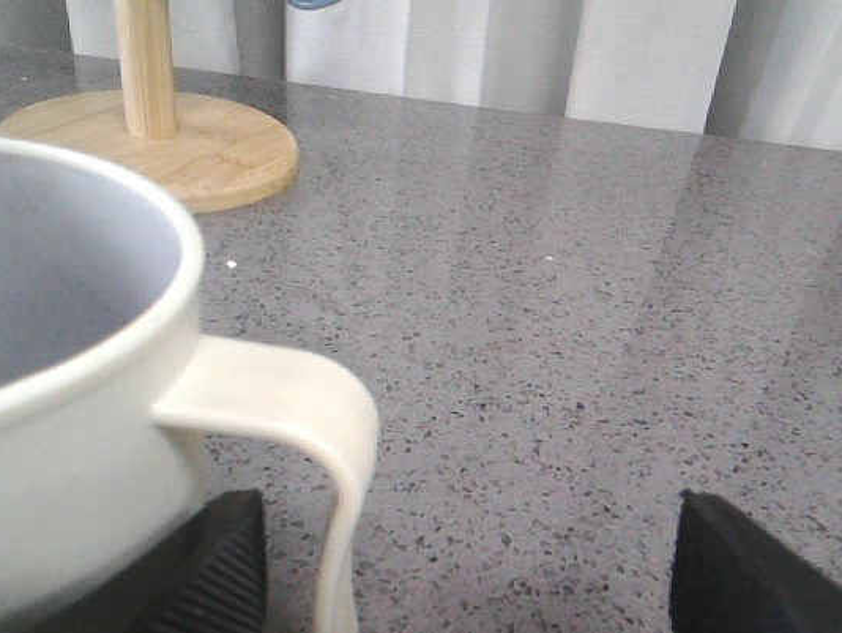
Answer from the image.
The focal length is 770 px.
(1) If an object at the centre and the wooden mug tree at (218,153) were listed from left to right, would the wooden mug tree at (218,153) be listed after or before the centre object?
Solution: before
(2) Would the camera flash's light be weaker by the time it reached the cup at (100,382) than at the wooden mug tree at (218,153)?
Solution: no
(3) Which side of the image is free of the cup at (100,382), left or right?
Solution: right
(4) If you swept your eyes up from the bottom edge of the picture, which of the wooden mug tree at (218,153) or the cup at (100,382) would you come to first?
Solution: the cup
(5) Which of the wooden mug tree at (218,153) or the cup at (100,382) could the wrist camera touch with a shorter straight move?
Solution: the cup
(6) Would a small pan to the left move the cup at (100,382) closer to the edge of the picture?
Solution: no
